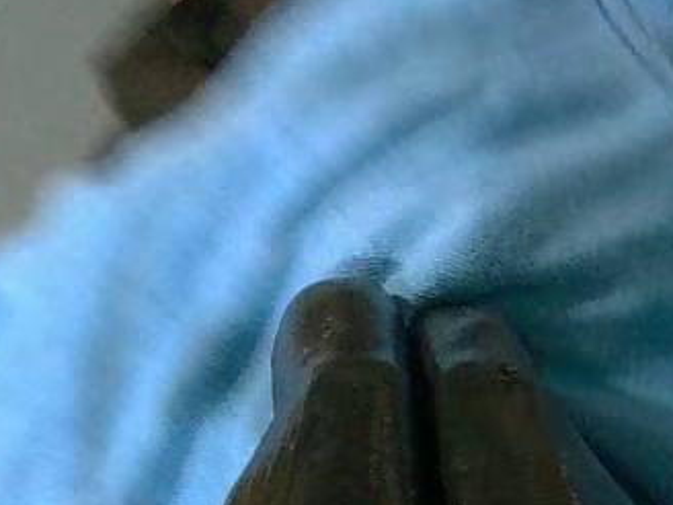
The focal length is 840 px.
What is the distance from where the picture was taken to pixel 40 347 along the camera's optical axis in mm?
126

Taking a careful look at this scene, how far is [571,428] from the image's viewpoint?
71mm

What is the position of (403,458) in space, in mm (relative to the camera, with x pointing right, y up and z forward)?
(5, -16, 66)

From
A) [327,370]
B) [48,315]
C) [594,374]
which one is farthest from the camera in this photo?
[48,315]

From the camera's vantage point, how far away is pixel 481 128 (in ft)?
0.381

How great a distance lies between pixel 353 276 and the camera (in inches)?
4.03

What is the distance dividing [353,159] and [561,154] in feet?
0.092

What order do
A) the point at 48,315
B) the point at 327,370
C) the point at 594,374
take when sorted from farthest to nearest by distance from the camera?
1. the point at 48,315
2. the point at 594,374
3. the point at 327,370

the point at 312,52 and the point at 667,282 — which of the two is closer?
the point at 667,282

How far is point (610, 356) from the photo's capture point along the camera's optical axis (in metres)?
0.100

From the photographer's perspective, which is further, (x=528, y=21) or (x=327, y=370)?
(x=528, y=21)

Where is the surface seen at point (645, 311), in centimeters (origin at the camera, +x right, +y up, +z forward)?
(3.8, -0.7, 10.3)

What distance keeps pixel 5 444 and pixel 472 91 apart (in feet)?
0.282

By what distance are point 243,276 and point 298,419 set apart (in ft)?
0.163

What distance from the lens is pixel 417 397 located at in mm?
79

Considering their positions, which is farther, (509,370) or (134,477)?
(134,477)

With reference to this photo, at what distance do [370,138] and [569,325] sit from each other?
0.039 m

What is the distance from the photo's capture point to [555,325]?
0.100 meters

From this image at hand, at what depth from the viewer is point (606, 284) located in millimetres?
102

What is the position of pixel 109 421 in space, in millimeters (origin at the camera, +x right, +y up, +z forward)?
(-31, -23, 115)

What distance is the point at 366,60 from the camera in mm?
130

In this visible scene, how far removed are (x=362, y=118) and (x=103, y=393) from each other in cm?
5.4

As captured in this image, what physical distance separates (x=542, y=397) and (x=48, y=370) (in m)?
0.079
